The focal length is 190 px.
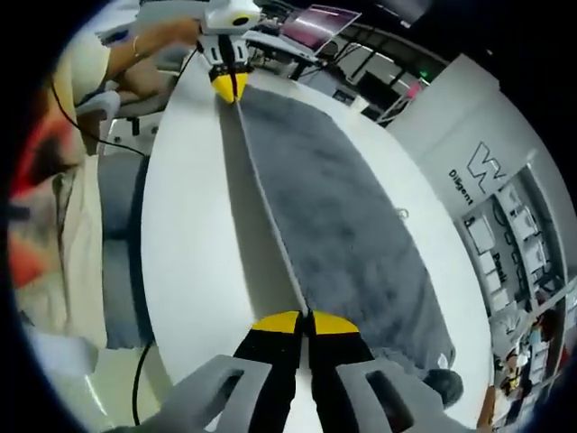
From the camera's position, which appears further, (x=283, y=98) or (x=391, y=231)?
(x=283, y=98)

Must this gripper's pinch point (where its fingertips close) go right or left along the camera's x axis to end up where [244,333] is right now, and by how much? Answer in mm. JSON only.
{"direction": "left", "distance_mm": 51}

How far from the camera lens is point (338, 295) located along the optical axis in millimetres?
187

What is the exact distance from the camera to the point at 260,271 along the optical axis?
16.0 centimetres

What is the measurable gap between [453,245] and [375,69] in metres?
3.863

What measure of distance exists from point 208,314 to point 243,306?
29mm

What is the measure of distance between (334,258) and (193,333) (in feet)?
0.528

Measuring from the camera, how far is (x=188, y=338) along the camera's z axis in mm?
102

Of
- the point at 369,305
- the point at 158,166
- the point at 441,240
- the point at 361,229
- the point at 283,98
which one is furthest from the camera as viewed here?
the point at 441,240

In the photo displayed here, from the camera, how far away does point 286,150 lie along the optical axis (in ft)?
0.910

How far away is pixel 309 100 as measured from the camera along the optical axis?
510 mm

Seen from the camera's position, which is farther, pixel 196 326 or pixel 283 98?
pixel 283 98

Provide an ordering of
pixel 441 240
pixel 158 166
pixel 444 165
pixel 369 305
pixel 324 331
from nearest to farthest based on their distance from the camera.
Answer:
pixel 324 331, pixel 158 166, pixel 369 305, pixel 441 240, pixel 444 165

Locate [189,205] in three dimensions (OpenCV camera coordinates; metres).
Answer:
(-0.100, -0.017, 0.157)

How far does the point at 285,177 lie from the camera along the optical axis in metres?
0.242

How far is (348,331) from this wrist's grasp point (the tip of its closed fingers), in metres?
0.047

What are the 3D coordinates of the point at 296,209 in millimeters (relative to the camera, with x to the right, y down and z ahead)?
(-1, -16, 220)

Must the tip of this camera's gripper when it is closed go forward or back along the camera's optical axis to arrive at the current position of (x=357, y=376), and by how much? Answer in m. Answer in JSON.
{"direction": "back", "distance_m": 0.079}

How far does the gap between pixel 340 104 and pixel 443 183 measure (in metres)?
2.175

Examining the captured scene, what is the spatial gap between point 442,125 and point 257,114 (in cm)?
268.6

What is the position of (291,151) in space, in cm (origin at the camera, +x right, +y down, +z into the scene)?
(-0.9, -11.3, 28.3)

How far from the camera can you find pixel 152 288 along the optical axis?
0.106 metres

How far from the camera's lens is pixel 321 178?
0.283m

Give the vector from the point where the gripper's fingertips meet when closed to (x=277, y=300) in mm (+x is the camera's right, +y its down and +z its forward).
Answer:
(-28, 10, 26)

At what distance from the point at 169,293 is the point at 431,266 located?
18.22 inches

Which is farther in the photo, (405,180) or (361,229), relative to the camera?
(405,180)

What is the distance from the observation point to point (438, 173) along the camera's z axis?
6.556 ft
